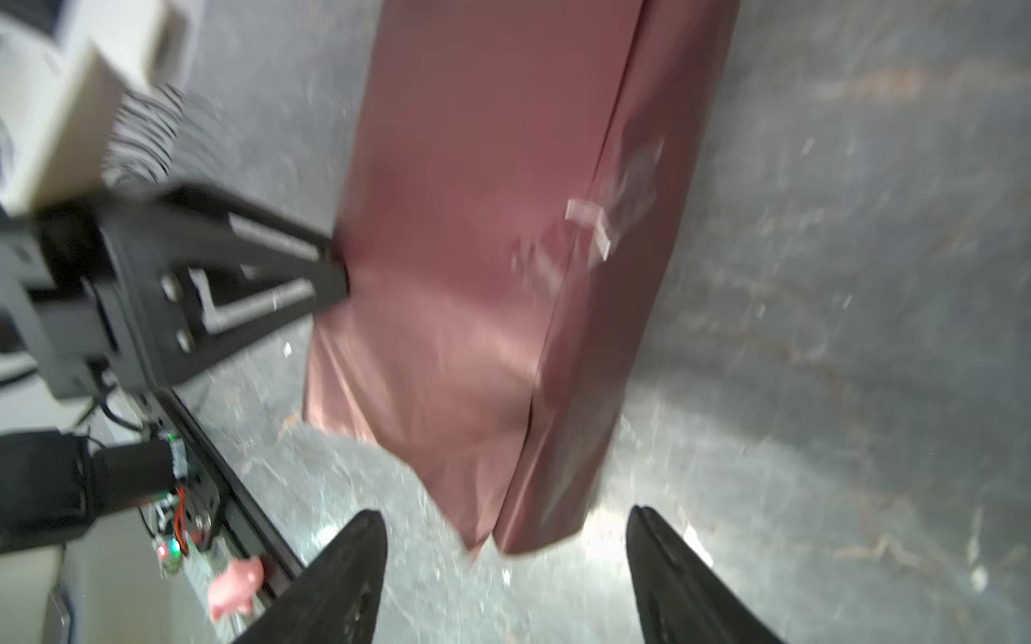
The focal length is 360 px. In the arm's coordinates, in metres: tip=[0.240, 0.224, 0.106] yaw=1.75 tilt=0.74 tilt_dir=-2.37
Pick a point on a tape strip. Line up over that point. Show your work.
Tape strip: at (588, 220)
Where the gripper would land: (561, 482)
Error right in the picture: about 0.019 m
Error up in the picture: about 0.081 m
Picture right, in the arm's axes = (cos(yaw), sin(yaw)) = (cos(1.75), sin(1.75)) = (-0.178, 0.984)
Picture up, in the arm's axes = (-sin(yaw), cos(yaw)) = (-0.984, -0.178)
Move = error right * picture right + error up * picture up = 0.019 * (-0.178, 0.984) + 0.081 * (-0.984, -0.178) = (-0.083, 0.004) m
New position = tip + move = (0.240, 0.224) + (-0.083, 0.004) = (0.157, 0.228) m
Distance to move = sqrt((-0.083)^2 + 0.004^2) = 0.083 m
Lined up before the move (within 0.02 m)? 0.083 >= 0.02, so no
